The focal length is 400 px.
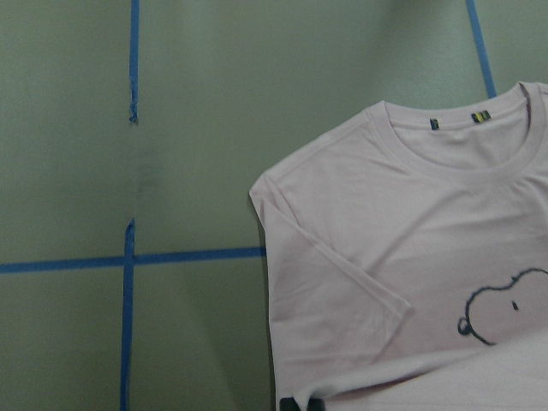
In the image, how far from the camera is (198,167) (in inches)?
16.68

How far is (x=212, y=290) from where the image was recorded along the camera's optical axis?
0.39 meters

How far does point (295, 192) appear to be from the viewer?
0.41 m

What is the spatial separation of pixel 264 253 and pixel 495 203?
24.1cm

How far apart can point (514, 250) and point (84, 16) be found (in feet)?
1.78

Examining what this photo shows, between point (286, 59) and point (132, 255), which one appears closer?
point (132, 255)

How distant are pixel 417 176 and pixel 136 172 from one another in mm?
296

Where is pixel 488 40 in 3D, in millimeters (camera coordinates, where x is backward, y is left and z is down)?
(-451, -243, -190)

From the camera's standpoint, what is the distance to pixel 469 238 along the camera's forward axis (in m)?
0.40

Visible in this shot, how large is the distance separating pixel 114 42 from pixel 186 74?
97 millimetres

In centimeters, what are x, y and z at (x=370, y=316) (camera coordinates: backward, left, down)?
(-38.0, -9.2, 10.4)

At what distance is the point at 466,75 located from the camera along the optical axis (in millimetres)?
442

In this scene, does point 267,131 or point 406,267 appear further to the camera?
point 267,131

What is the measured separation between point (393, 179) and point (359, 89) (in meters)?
0.11

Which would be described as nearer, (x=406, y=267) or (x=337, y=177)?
(x=406, y=267)

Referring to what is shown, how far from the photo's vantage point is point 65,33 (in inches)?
18.45

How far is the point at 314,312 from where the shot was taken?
15.06 inches

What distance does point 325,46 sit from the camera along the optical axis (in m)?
0.46

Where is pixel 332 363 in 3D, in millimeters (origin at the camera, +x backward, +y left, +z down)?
(-369, -54, 144)

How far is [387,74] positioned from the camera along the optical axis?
0.45 metres

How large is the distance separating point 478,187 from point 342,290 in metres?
0.18
